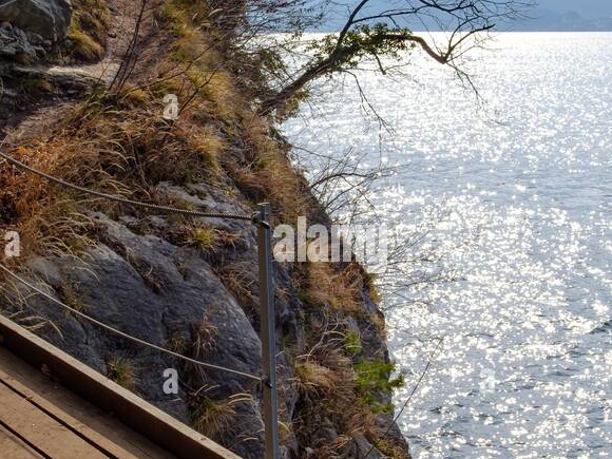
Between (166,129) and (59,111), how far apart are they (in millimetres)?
1081

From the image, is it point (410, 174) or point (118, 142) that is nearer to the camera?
point (118, 142)

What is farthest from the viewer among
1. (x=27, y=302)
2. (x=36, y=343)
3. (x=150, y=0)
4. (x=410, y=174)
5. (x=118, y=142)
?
(x=410, y=174)

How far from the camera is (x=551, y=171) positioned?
5510 centimetres

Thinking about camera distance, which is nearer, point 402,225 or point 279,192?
point 279,192

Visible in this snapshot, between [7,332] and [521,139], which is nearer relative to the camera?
[7,332]

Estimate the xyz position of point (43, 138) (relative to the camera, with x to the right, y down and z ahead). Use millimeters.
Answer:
(-2465, -847, 10061)

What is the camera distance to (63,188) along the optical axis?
9.48 metres

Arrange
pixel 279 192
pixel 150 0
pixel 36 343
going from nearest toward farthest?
1. pixel 36 343
2. pixel 279 192
3. pixel 150 0

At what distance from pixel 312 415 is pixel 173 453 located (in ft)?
18.2

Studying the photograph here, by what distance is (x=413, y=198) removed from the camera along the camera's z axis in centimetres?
4495

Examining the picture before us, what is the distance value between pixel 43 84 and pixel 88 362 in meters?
4.24

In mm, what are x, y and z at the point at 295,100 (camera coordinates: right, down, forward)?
(-158, -2065, 17168)

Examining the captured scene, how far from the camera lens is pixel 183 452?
17.5 ft

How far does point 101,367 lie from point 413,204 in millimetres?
36155

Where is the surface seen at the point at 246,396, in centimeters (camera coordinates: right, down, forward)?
(-52, 146, 916)

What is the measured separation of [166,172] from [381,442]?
4009 millimetres

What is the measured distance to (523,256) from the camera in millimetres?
37186

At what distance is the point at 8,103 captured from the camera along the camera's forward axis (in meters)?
10.8

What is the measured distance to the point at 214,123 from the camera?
12.5 metres

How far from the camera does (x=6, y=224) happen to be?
8742mm

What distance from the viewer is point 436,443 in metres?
23.6

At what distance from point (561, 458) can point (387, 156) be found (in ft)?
113
